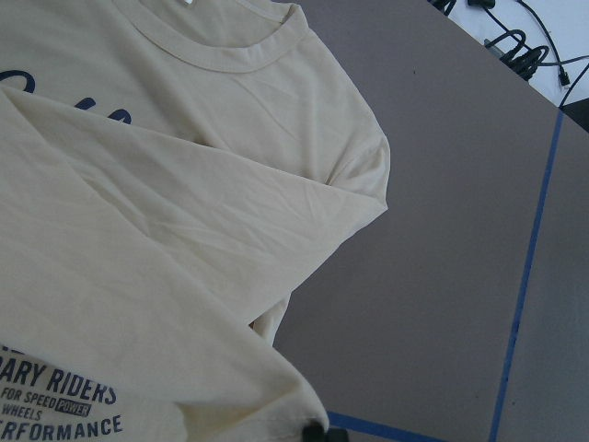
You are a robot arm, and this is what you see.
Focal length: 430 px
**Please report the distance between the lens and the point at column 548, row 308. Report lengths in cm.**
I'd estimate 48.0 cm.

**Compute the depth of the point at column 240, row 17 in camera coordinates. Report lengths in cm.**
It's 33.7 cm away.

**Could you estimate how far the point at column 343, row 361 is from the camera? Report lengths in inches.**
Approximately 14.0 in.

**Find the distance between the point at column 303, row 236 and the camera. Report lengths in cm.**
Roughly 32.3 cm.

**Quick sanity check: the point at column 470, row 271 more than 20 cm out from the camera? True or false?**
True

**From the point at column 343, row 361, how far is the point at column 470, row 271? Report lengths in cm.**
Best guess: 16.8 cm.

